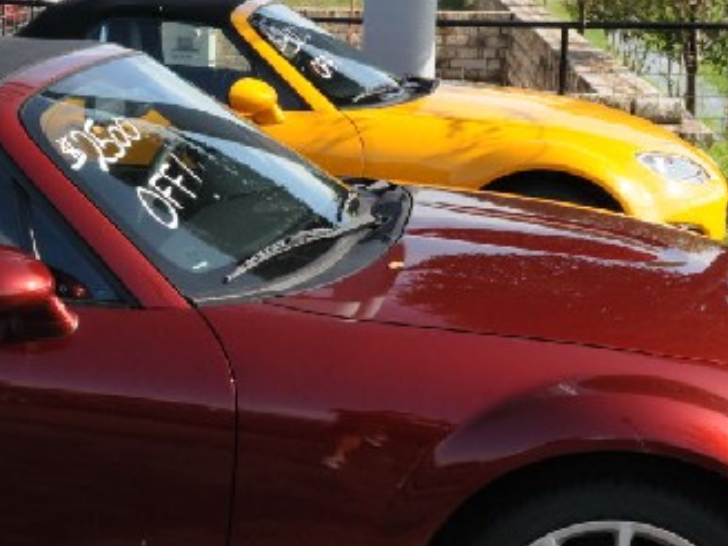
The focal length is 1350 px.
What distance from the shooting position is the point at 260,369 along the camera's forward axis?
109 inches

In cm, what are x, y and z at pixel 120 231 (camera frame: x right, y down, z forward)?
(-53, -9, 293)

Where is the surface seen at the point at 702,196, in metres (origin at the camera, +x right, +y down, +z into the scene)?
(1.52, -0.35, 6.22)

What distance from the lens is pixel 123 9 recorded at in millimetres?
6604

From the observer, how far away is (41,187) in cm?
294

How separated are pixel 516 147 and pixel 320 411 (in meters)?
3.54

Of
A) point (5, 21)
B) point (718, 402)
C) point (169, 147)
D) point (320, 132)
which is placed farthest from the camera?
point (5, 21)

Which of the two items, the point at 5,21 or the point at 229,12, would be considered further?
the point at 5,21

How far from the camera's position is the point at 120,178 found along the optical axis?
123 inches

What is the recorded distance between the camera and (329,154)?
6.16m

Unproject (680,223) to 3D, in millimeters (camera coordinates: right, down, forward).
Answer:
(1393, -223, 6094)

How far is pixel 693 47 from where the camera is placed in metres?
12.7

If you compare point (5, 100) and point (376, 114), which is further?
point (376, 114)

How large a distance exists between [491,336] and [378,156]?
3.38 metres

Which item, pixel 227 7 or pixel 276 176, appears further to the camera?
pixel 227 7

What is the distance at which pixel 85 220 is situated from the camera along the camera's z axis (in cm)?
291

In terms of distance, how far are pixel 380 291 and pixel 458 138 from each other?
10.7ft

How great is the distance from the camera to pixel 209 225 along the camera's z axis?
320 cm

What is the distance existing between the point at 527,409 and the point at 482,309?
321mm

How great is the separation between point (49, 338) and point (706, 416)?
1339 mm

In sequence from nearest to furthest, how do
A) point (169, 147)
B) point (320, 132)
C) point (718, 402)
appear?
point (718, 402)
point (169, 147)
point (320, 132)

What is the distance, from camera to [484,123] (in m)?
6.30

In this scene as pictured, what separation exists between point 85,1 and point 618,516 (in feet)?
15.8
